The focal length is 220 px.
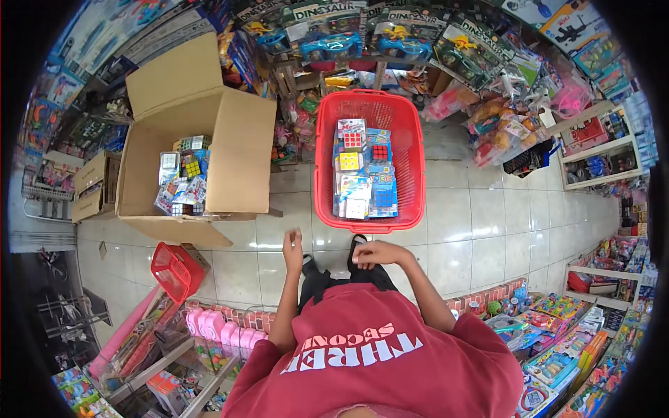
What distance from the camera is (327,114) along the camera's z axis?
580 mm

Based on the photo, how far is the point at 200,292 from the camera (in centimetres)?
142.6

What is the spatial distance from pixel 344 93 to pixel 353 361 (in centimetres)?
63.0

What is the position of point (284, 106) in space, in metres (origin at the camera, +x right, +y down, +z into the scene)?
(-0.285, -0.594, 1.036)

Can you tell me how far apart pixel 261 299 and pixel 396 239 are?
1050mm

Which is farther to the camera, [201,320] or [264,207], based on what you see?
[201,320]

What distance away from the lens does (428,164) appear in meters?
1.434

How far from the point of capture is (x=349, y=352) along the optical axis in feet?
0.714

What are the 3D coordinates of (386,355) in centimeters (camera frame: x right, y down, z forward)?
(5.6, 15.9, 20.0)

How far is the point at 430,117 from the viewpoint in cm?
106.9

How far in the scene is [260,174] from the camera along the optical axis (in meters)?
0.503

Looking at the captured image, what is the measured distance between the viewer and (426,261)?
139.2cm

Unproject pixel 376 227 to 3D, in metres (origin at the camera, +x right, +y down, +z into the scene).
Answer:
(0.101, 0.032, 0.544)

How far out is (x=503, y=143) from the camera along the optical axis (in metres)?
0.777

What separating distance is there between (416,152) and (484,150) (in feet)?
2.291

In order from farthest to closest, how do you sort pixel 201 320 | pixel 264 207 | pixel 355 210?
1. pixel 201 320
2. pixel 355 210
3. pixel 264 207

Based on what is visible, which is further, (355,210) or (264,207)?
(355,210)

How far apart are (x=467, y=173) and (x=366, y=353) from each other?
1650 mm

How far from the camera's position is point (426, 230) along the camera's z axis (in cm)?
140.8

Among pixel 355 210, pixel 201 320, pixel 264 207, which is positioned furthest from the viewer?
pixel 201 320

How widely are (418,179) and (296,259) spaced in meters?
0.399

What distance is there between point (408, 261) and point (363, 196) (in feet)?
0.878
